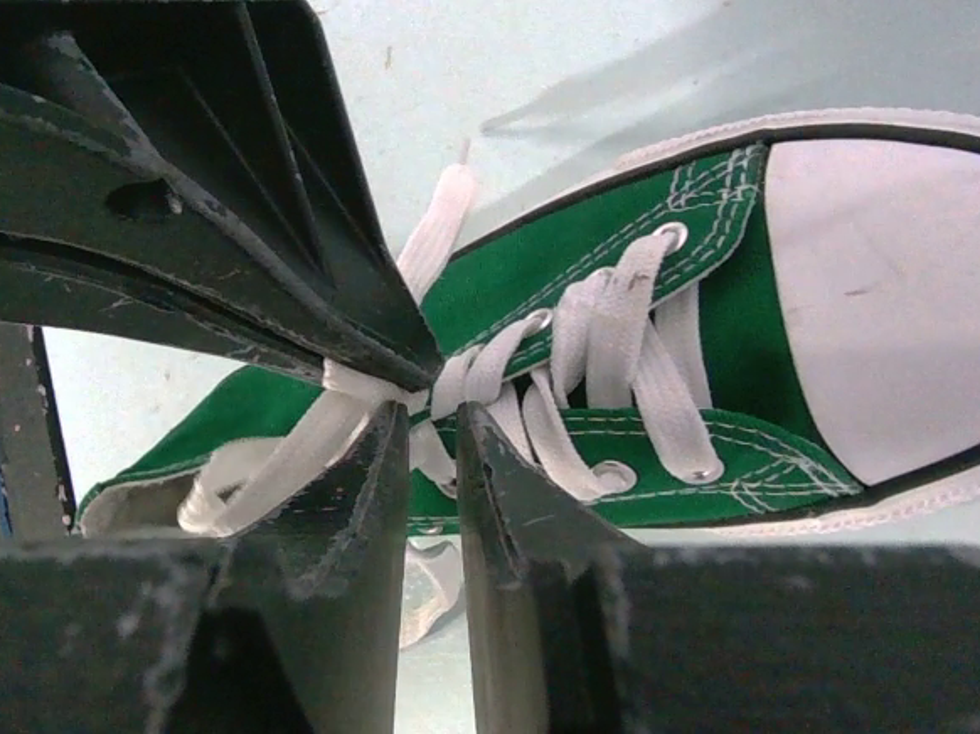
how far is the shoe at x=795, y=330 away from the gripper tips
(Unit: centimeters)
7 centimeters.
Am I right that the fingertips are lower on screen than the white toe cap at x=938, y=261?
Yes.
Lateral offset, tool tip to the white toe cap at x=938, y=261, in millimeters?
Right by 90 millimeters.
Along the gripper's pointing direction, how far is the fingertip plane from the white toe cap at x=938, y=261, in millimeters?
9 millimeters.
